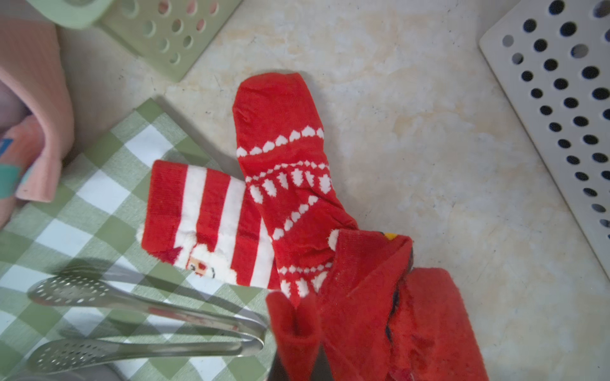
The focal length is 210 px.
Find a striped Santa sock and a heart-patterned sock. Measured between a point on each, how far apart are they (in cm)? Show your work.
Striped Santa sock: pixel (204, 223), depth ~ 16.1 cm
Heart-patterned sock: pixel (286, 158), depth ~ 16.6 cm
Gap in the image plane ~ 7.7 cm
Depth gap = 16.6 - 16.1 = 0.5 cm
Distance = sqrt(gap in the image plane**2 + depth gap**2) = sqrt(7.7**2 + 0.5**2) = 7.7 cm
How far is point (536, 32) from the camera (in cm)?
14.7
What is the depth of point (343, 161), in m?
0.187
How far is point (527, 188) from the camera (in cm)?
19.6
